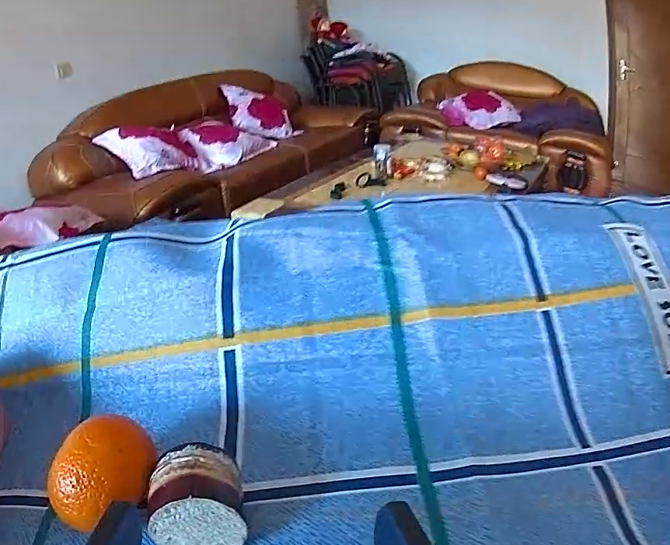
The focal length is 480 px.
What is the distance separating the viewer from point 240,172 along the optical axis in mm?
2188

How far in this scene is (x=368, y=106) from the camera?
3.582m

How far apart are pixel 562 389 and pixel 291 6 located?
14.429ft

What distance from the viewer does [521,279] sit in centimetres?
23.2

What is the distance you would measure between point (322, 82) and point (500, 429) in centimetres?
387.5

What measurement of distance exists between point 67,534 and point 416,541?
0.482ft

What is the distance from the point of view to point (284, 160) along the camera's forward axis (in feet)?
7.971

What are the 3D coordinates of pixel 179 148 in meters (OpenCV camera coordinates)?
(-0.708, -0.618, 2.148)

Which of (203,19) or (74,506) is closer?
(74,506)

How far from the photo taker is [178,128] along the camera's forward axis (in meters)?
2.422

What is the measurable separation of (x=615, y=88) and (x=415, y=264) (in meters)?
4.038

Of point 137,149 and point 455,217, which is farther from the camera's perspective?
point 137,149

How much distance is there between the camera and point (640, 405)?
0.192 meters

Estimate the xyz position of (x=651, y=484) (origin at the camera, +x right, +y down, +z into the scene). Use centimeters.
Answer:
(14.1, 7.8, 15.7)

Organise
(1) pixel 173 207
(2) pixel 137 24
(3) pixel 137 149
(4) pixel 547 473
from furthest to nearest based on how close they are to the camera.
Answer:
(2) pixel 137 24 > (3) pixel 137 149 > (1) pixel 173 207 > (4) pixel 547 473

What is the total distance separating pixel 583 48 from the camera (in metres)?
3.148

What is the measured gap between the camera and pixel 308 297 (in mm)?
229
